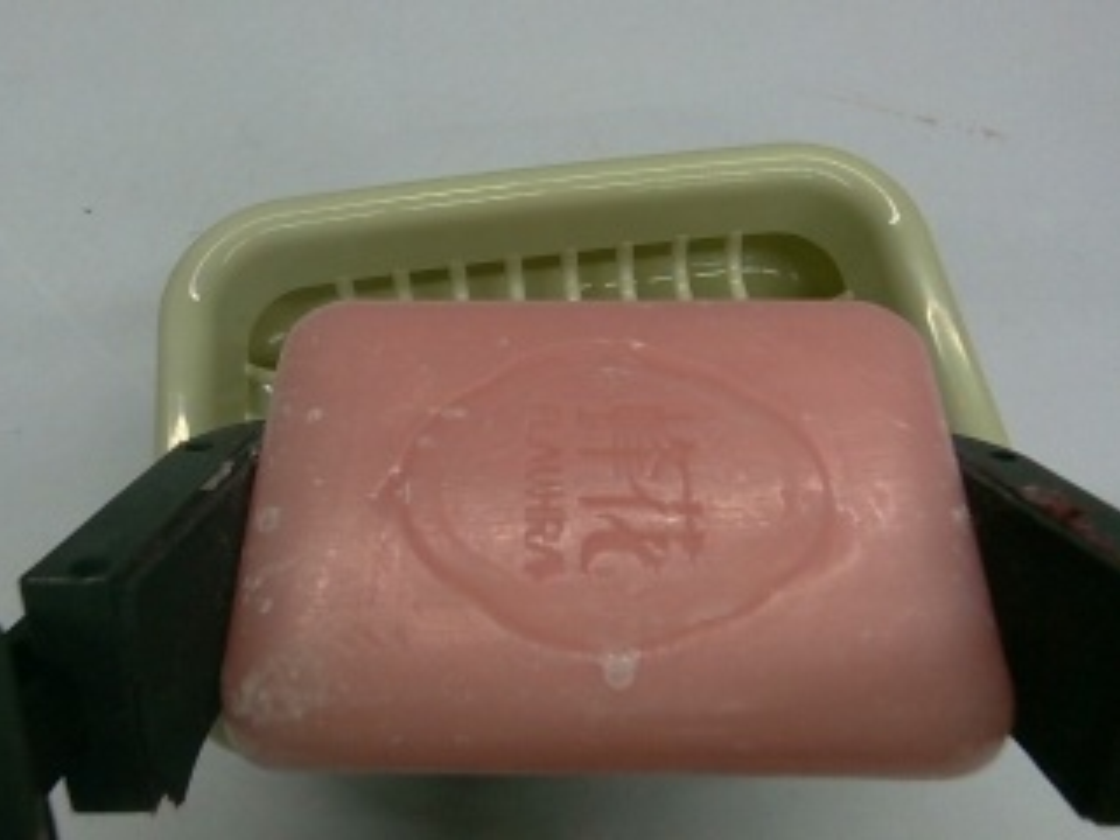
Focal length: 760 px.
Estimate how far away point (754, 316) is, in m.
0.086
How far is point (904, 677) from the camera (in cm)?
6.9
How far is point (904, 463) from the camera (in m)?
0.078
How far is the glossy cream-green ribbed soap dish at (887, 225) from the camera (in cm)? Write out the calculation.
Actual span ≈ 12.1 cm
Opposite edges: (161, 300), (948, 293)
Span in the image = √((948 − 161)² + (300 − 293)²) = 787 px
Depth = focal length × actual span ÷ span in the image = 760 × 12.1 ÷ 787 = 11.7 cm
